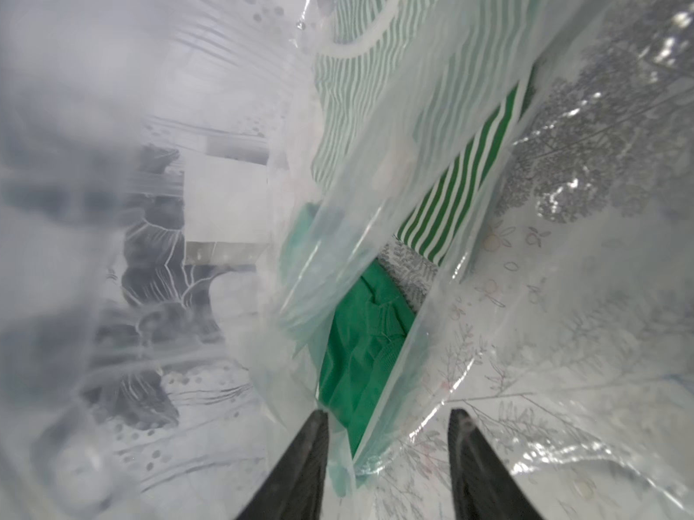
Distance from the fingertips to the green shirt @ <363, 341>: 19.5 cm.
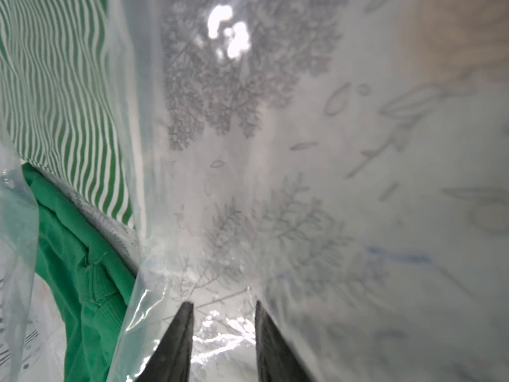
Distance from the fingertips to the plain green shirt @ <79, 265>: 16.0 cm.
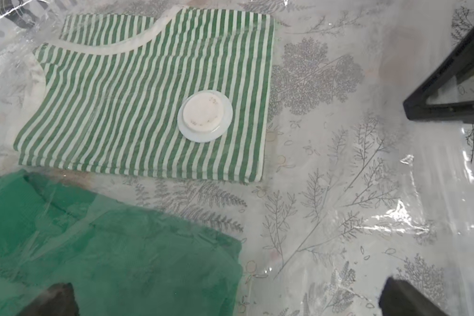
Distance from the fingertips to the round white valve disc @ <204, 118>: 22.1 cm.
